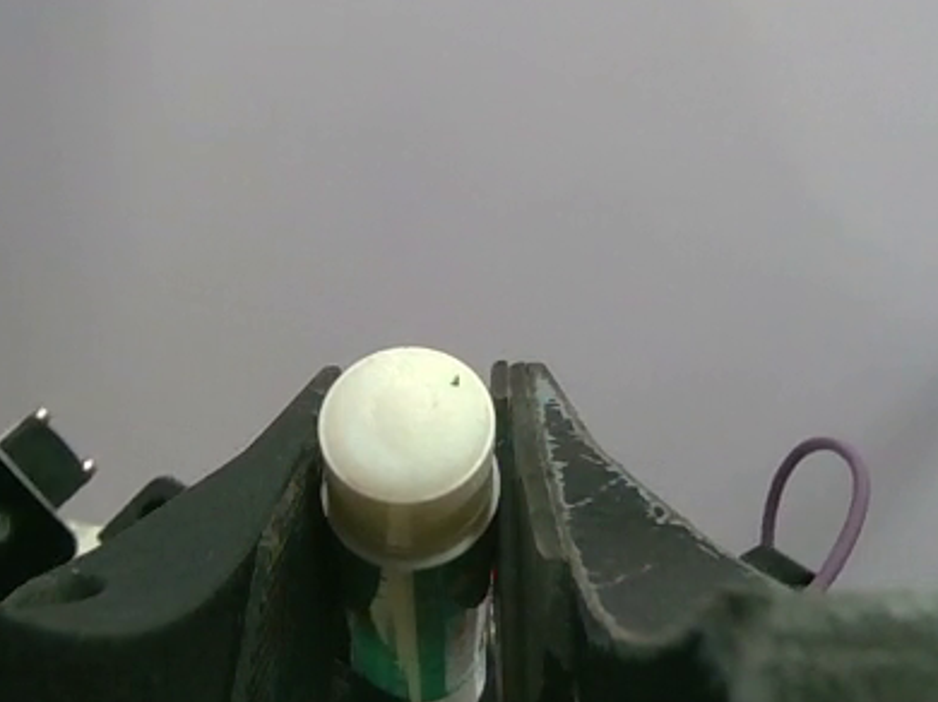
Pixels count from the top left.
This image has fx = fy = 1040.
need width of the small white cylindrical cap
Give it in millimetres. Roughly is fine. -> 17 mm
